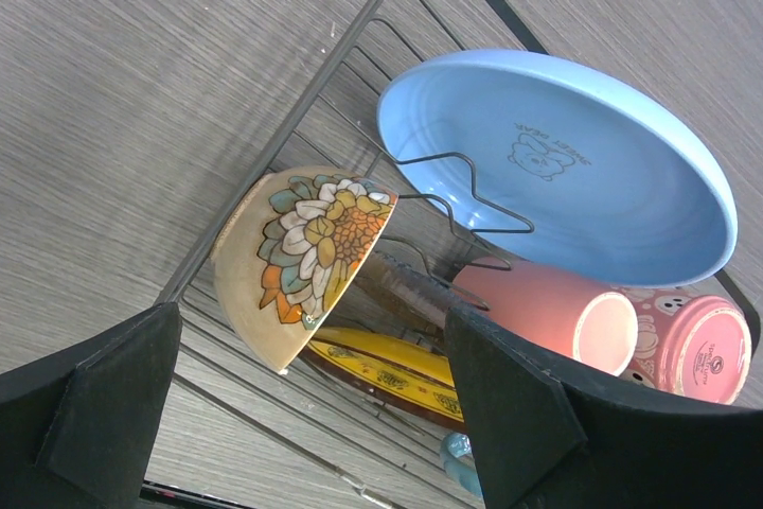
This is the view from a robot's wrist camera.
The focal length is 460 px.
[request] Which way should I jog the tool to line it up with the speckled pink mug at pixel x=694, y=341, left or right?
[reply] right
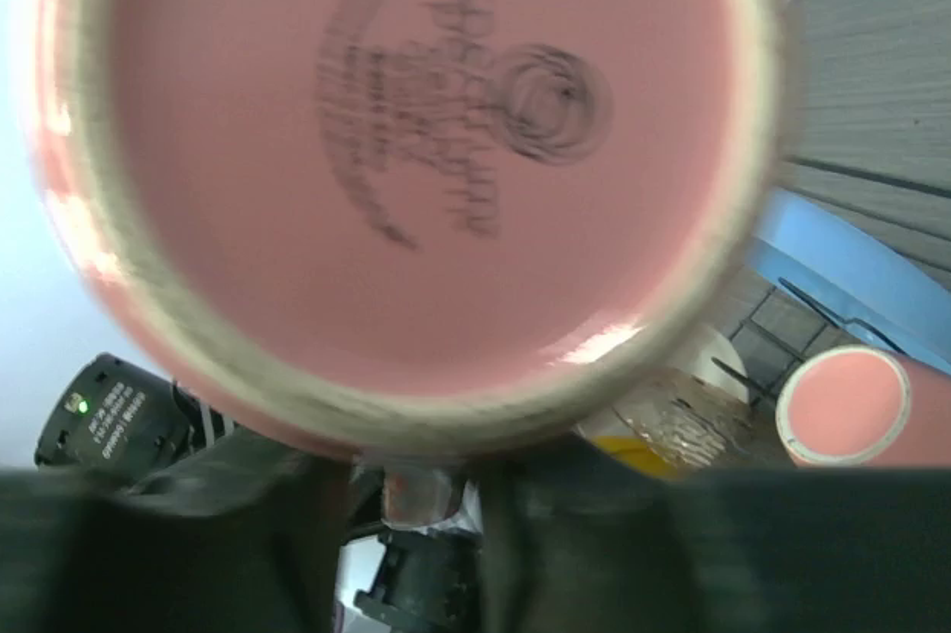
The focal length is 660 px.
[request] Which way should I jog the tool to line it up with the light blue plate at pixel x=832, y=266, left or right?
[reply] right
